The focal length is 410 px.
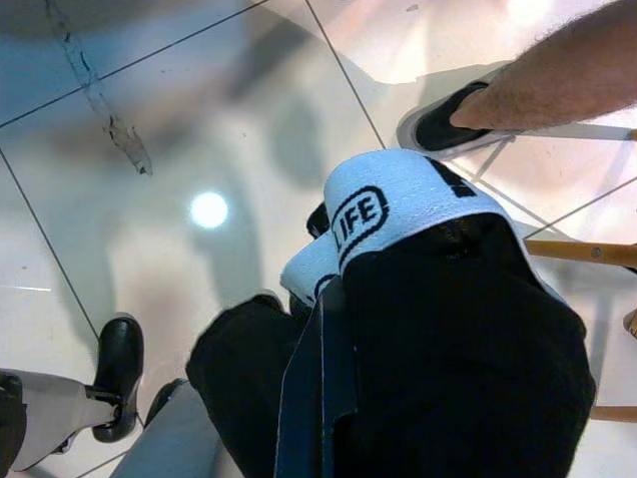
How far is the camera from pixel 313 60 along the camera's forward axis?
2.277 feet

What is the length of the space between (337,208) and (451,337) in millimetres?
67

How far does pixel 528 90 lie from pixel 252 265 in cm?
47.2

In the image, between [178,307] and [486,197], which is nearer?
[486,197]

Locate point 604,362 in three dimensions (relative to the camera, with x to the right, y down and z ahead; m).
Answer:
(0.508, 0.219, 0.728)

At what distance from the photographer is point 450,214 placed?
0.367 ft

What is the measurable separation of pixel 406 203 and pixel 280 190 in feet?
1.928

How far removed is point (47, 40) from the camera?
2.195 ft

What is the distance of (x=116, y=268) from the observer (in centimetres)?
67.8

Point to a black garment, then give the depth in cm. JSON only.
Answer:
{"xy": [470, 360], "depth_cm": 7.6}

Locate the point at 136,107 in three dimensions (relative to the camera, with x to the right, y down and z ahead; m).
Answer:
(-0.304, -0.220, 0.678)

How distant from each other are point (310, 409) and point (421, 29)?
0.762 metres

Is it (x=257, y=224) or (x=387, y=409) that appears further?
(x=257, y=224)

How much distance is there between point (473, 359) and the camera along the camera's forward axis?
0.077m

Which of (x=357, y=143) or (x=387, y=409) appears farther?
(x=357, y=143)

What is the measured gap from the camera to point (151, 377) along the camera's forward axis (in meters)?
0.684

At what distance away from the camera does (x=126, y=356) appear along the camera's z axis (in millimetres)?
657

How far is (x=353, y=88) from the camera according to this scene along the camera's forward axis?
2.278 feet
